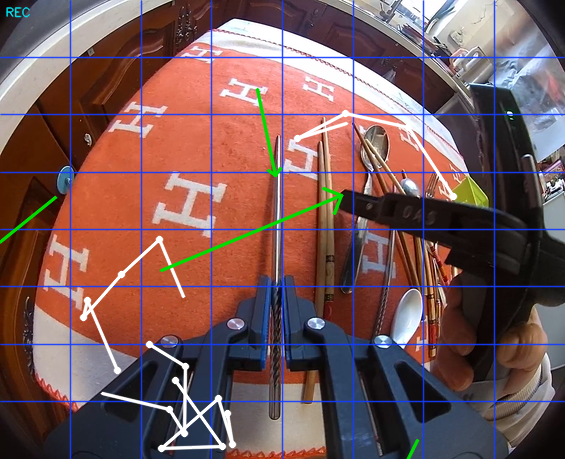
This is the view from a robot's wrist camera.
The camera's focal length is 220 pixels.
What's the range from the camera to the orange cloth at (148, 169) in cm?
As far as I can tell, the orange cloth at (148, 169) is 15.0 centimeters from the camera.
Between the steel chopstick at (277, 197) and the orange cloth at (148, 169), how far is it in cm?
The distance separating the orange cloth at (148, 169) and the steel chopstick at (277, 197) is roughly 10.8 centimeters.
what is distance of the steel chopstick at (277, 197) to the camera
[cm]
From the lens, the steel chopstick at (277, 197) is about 16.7 centimeters away.
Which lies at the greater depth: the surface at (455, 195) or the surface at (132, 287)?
Of the surface at (455, 195) and the surface at (132, 287), the one farther from the camera is the surface at (455, 195).
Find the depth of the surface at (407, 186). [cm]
The picture puts the surface at (407, 186) at a depth of 23.6 centimeters.
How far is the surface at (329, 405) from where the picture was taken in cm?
The surface at (329, 405) sits 4.4 centimeters from the camera.
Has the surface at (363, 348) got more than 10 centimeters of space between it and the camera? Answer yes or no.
No.
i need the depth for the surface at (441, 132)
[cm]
From the lens, the surface at (441, 132) is about 42.2 centimeters away.
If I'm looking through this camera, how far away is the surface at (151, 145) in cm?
The camera is separated from the surface at (151, 145) by 15.8 centimeters.
